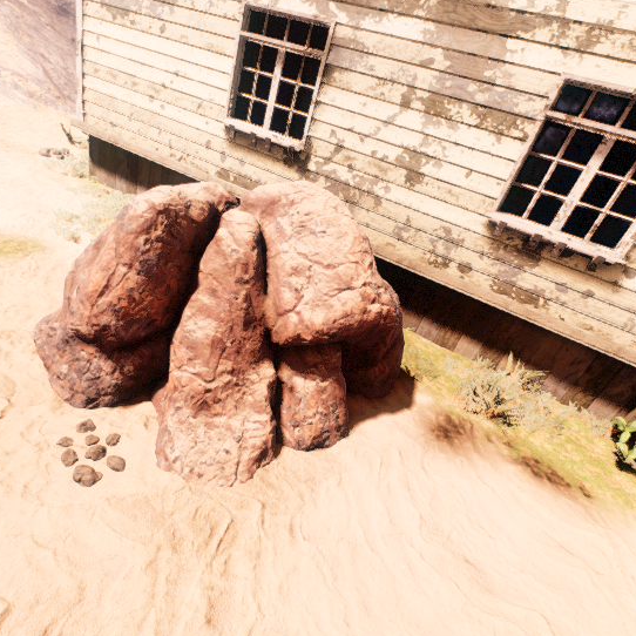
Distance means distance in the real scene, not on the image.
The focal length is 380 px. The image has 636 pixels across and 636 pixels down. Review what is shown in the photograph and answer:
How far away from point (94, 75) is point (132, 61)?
3.13 ft

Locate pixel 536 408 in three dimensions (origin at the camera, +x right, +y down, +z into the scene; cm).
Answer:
(264, 110, 469)

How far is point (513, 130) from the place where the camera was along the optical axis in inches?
165

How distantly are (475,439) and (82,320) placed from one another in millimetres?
3797

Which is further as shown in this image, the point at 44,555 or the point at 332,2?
the point at 332,2

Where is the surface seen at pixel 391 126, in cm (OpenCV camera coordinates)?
(91, -240, 469)

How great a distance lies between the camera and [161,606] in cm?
196

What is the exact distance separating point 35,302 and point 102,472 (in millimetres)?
2261

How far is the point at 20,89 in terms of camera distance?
10.2 meters

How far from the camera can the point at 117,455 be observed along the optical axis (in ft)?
8.40

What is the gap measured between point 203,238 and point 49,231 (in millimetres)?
3497

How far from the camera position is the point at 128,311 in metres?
2.73

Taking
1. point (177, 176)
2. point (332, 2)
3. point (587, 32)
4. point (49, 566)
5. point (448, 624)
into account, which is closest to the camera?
point (49, 566)

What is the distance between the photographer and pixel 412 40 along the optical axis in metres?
4.29

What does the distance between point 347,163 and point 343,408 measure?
132 inches

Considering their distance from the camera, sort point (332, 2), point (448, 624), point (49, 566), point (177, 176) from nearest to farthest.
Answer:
1. point (49, 566)
2. point (448, 624)
3. point (332, 2)
4. point (177, 176)

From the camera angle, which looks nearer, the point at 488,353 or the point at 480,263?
the point at 480,263

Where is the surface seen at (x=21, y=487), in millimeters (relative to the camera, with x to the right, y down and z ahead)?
(-1810, 1033, 2228)

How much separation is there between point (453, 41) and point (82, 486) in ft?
17.7

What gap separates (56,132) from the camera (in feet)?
31.8

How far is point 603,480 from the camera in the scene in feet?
13.1

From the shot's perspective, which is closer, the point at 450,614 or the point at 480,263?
the point at 450,614

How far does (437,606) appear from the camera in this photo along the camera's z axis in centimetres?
241
